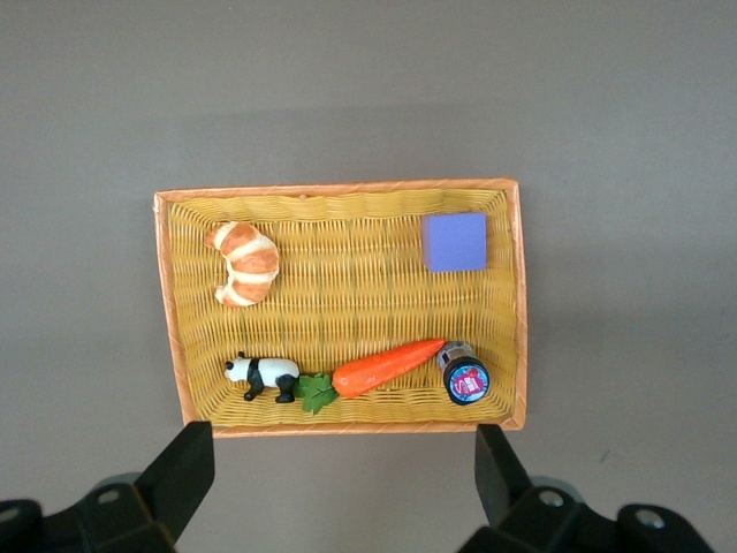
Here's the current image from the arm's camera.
Q: Which one would leave less free room on a small plate if set down on it, the orange carrot or the basket at pixel (354, 294)?
A) the basket B) the orange carrot
A: A
Q: Two boxes are each made to snugly fit one item, the orange carrot or the basket at pixel (354, 294). Which box is made for the orange carrot, the smaller box or the bigger box?
A) the smaller box B) the bigger box
A: A
